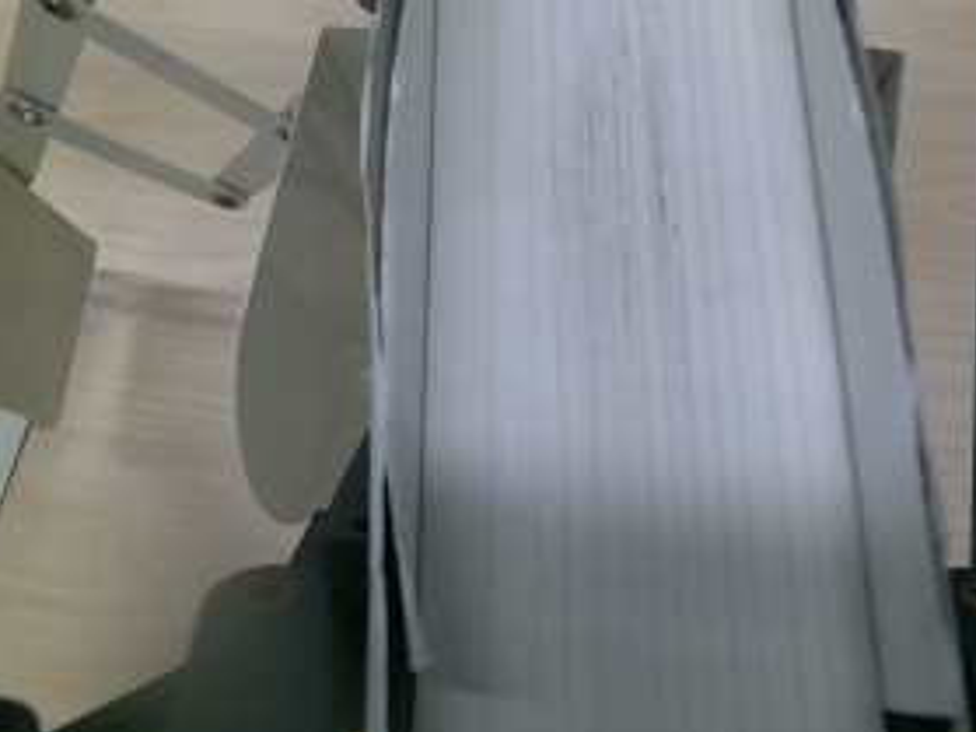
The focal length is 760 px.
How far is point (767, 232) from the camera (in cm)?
7.8
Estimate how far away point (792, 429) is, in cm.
7.3
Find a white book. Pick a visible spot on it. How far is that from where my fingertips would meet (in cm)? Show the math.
Where the fingertips would meet: at (573, 463), depth ≈ 11.2 cm
White book: at (655, 499), depth ≈ 7.2 cm
Forward = object depth − fingertip depth = 7.2 − 11.2 = -4.0 cm
Right of the fingertips ≈ 0.5 cm
Down from the fingertips ≈ 0.1 cm
Distance = √(forward² + right² + down²) = √((-4.0)² + 0.5² + 0.1²) = 4.0 cm
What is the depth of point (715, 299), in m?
0.076
